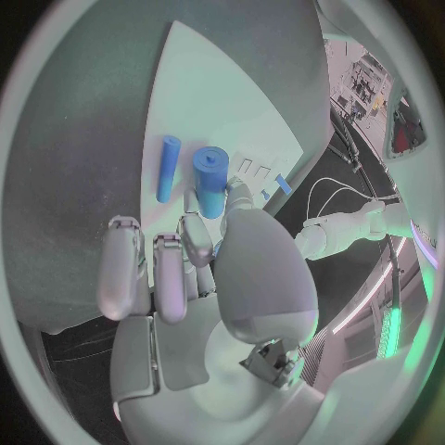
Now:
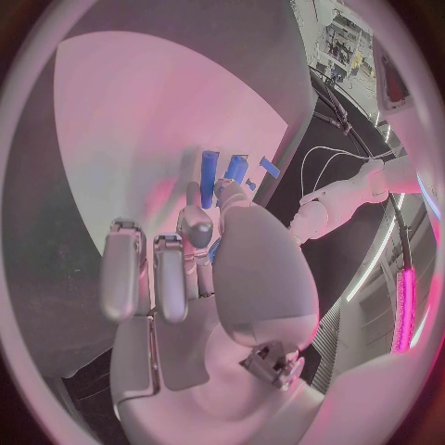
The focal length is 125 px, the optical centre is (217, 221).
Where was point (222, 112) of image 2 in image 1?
[259, 130]
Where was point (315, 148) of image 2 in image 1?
[324, 179]
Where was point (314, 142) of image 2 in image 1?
[324, 173]
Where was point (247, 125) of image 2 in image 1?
[273, 144]
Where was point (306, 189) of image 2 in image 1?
[310, 214]
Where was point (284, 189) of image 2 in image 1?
[289, 209]
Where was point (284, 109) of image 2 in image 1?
[302, 138]
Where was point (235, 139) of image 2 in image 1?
[263, 153]
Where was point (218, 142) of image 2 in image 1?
[251, 151]
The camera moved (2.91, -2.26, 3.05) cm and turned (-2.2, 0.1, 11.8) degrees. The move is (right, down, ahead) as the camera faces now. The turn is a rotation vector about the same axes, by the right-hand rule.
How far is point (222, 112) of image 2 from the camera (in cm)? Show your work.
In image 1: (259, 130)
Lens distortion: too large to triangulate
Depth ≈ 11.2 cm
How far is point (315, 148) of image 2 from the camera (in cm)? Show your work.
In image 1: (324, 179)
Lens distortion: too large to triangulate
Depth ≈ 49.5 cm
